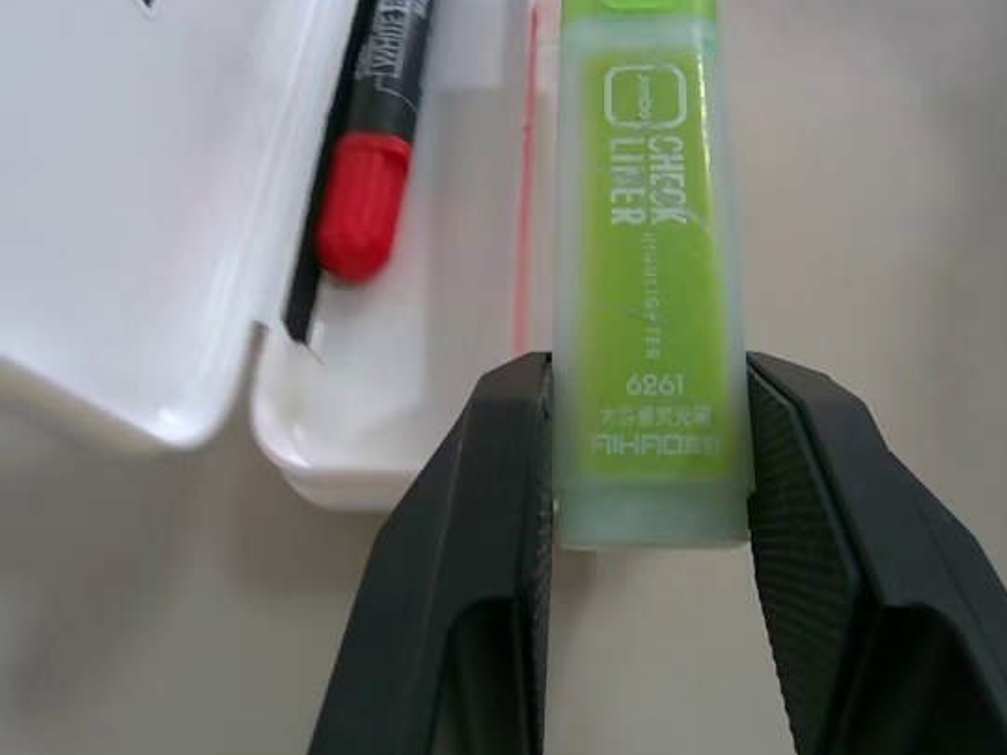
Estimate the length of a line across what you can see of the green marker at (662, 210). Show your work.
Real size ≈ 2.3 cm
Endpoints: (558, 210), (733, 210)
Size in pixels = 733 − 558 = 175 px
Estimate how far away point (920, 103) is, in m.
0.223
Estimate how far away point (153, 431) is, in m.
0.113
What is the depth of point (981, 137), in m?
0.217
